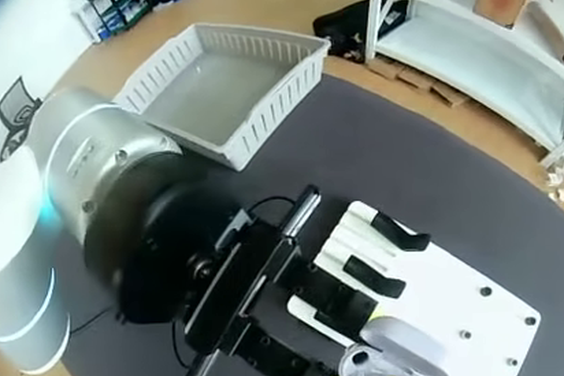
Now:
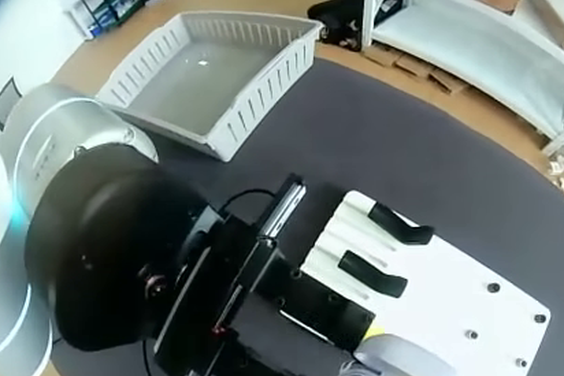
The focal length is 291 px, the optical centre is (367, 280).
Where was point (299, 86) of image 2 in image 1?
[307, 101]
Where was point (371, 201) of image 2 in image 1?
[373, 211]
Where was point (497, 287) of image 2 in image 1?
[489, 291]
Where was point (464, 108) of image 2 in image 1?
[464, 121]
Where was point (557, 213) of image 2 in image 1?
[549, 223]
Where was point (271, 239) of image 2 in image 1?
[292, 239]
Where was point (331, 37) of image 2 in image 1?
[336, 49]
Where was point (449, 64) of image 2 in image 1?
[450, 77]
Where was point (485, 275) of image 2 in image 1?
[478, 280]
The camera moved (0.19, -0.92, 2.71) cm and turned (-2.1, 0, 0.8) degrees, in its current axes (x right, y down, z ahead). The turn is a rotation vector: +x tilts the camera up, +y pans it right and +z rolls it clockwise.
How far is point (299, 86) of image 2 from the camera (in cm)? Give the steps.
Match in image 1: (307, 101)
Lens distortion: too large to triangulate
Depth by eye ≈ 33.8 cm
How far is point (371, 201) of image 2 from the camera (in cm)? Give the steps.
Match in image 1: (373, 211)
Lens distortion: small
Corrected for the turn = (373, 211) rotated by (2.1, 0, -0.8) degrees = (372, 200)
Disparity in x = 372 − 371 = 1 px, too small to triangulate
Depth by eye ≈ 31.6 cm
